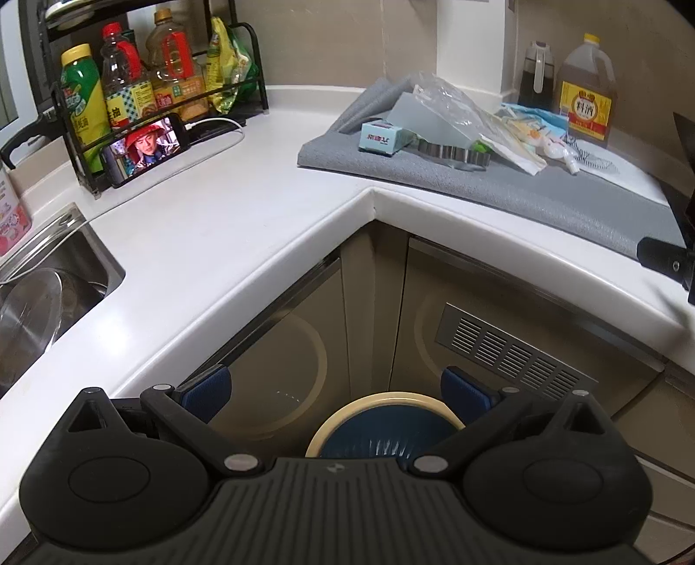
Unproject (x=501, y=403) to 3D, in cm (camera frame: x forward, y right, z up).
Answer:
(8.4, 4.9, -3.4)

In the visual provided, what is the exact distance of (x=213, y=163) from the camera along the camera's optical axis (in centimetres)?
43.5

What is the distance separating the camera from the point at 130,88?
0.383m

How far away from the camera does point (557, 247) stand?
24.6 cm

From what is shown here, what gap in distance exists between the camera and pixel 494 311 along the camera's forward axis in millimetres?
345

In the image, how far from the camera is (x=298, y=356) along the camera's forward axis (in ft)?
1.184

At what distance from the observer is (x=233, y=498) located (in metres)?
0.047

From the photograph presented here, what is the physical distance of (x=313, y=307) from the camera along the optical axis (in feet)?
1.130

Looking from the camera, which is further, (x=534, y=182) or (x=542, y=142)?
(x=542, y=142)

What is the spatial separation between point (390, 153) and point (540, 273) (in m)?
0.198

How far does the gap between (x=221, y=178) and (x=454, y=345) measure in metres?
0.387

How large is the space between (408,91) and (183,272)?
0.458 metres

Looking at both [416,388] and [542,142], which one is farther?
[416,388]

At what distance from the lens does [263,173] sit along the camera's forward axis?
385 mm

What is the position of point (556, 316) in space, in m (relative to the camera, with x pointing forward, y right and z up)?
(0.287, 0.232, -0.028)

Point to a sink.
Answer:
(65,265)

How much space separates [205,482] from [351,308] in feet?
1.236

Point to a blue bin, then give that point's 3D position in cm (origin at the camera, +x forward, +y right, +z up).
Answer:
(382, 428), at (54.1, 8.0, -24.9)

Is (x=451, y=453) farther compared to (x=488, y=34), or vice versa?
(x=488, y=34)
